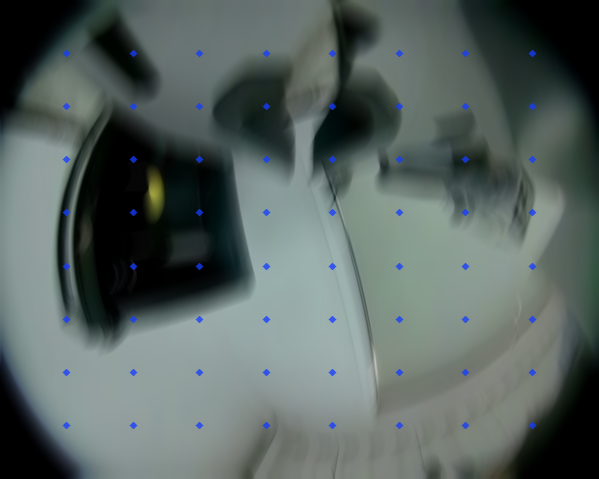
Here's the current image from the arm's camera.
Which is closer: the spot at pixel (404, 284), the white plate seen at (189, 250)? the white plate seen at (189, 250)
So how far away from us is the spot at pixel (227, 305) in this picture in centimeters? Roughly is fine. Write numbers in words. eighty-nine centimetres
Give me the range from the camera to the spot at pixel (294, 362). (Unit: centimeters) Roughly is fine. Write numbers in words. seventy-eight centimetres
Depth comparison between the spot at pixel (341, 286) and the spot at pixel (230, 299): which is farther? the spot at pixel (230, 299)
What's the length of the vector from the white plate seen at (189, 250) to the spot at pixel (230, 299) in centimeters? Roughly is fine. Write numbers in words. sixty-one centimetres
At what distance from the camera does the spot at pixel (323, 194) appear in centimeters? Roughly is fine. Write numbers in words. seventy-four centimetres
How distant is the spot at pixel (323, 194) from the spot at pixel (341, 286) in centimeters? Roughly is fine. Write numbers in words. fifty-one centimetres
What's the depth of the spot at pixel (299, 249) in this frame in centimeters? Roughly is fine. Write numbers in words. seventy-seven centimetres
